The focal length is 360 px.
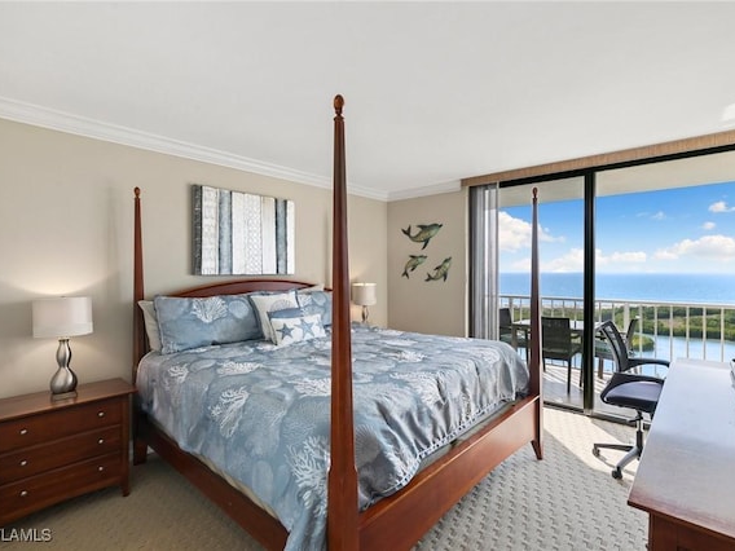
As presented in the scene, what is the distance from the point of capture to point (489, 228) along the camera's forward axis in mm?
4113

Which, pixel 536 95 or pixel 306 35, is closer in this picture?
pixel 306 35

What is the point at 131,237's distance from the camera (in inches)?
111

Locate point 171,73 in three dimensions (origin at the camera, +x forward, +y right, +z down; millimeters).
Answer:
(1982, -1050, -1088)

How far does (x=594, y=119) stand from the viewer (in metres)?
2.54

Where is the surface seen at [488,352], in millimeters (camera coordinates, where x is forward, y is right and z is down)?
(2508, 845, 536)

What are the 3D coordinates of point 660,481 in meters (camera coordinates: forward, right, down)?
(1.02, 0.84, 0.59)

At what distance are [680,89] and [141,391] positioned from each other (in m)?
3.94

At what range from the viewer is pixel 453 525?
1.99m

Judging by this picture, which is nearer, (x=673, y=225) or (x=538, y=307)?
(x=538, y=307)

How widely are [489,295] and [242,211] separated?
278cm

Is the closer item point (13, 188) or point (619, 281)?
point (13, 188)

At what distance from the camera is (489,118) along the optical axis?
2.54m

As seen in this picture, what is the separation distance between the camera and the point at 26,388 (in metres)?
2.38

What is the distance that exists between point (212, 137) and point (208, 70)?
3.49 ft

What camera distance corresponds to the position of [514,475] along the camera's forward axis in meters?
2.49

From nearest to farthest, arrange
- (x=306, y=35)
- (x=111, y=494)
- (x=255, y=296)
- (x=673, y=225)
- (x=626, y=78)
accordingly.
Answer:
(x=306, y=35), (x=626, y=78), (x=111, y=494), (x=255, y=296), (x=673, y=225)

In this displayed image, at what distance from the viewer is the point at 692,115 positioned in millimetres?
2457

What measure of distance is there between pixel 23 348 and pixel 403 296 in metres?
3.67

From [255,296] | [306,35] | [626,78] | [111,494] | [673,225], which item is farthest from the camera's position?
[673,225]

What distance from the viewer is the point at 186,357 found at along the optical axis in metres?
2.43

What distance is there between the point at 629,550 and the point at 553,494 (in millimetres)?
496

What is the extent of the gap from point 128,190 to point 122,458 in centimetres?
188
